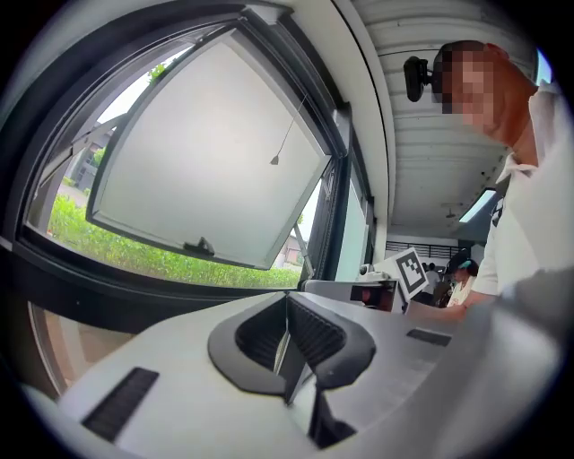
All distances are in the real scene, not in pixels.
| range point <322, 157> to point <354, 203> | 76.2 cm |
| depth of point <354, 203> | 131.0 cm |
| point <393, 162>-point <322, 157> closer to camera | point <322, 157> |
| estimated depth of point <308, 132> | 61.3 cm |
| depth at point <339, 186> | 68.2 cm |
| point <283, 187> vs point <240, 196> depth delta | 13.4 cm |
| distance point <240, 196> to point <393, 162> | 203.3 cm |
